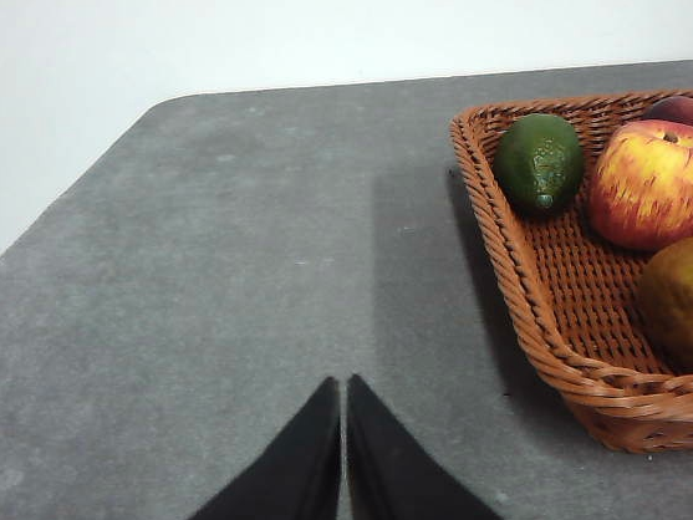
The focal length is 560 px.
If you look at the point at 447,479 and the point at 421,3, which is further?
the point at 421,3

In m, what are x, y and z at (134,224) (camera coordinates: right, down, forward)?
(-0.164, -0.028, 0.439)

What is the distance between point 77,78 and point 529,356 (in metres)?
0.696

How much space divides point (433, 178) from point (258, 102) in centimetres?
30.6

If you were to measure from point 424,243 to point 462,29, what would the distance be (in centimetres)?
40.0

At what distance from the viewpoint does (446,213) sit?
41.7cm

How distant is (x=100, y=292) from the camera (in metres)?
0.365

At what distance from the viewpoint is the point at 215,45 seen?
68.7cm

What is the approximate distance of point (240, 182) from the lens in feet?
1.607

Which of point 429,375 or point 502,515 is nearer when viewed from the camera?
point 502,515

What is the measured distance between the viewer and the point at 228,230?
1.380ft

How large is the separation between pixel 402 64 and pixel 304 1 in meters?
0.137

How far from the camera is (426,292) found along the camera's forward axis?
1.112 feet

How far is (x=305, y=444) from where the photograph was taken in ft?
0.302

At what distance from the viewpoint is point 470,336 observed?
304 millimetres

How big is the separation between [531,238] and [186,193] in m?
0.286

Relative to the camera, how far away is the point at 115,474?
0.248m

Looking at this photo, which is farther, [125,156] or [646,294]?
[125,156]

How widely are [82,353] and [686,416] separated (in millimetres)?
289

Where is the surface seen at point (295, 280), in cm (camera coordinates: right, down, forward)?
(-3.3, 1.3, 36.0)

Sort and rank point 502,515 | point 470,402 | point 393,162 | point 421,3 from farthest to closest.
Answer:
point 421,3
point 393,162
point 470,402
point 502,515

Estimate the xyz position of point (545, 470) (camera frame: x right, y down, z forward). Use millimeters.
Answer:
(81, 86, 233)

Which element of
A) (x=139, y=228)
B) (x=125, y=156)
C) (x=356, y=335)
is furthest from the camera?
(x=125, y=156)
